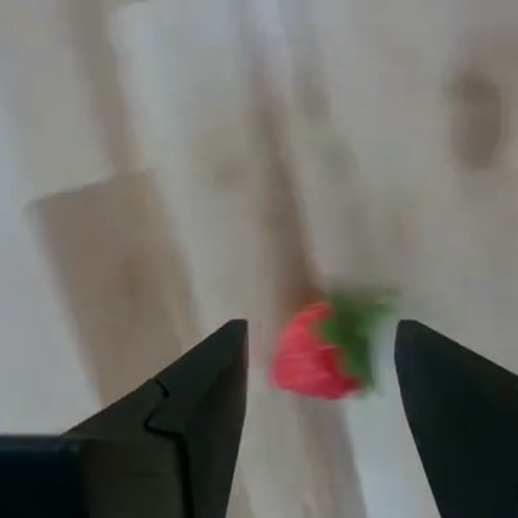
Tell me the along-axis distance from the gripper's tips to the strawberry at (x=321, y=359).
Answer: About 1.5in, forward only.
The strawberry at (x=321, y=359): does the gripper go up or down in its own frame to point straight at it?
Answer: Move the gripper down.
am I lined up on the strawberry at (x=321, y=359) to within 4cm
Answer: Yes
